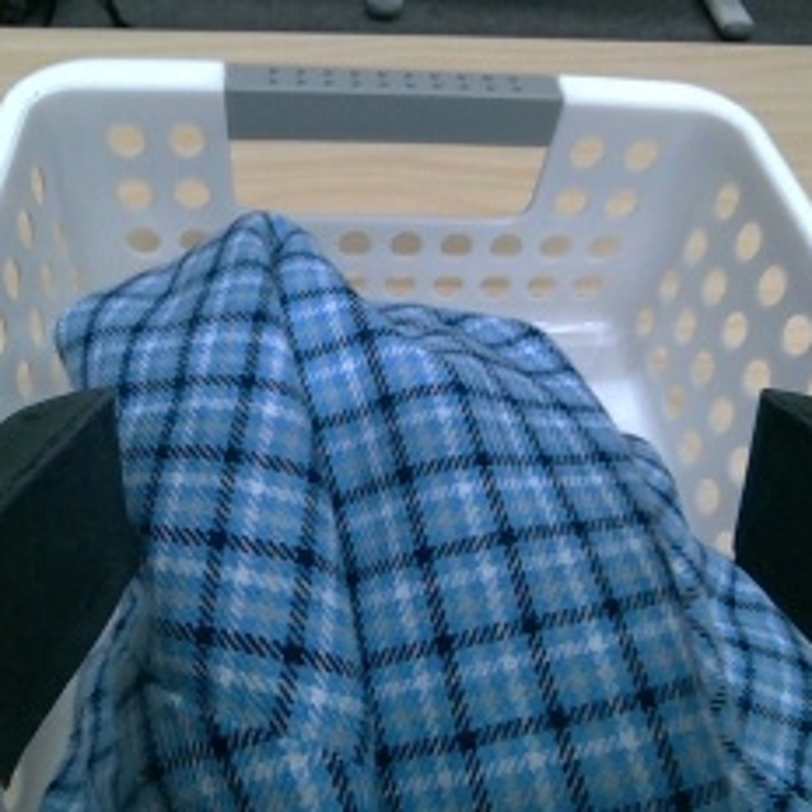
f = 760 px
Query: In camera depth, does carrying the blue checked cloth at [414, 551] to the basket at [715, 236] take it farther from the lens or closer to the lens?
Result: farther
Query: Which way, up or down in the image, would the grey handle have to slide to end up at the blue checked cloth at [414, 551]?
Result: down
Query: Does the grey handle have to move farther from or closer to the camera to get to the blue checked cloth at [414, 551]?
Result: closer
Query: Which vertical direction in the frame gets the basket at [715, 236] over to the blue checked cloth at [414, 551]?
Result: down
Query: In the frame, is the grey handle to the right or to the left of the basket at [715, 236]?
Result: left
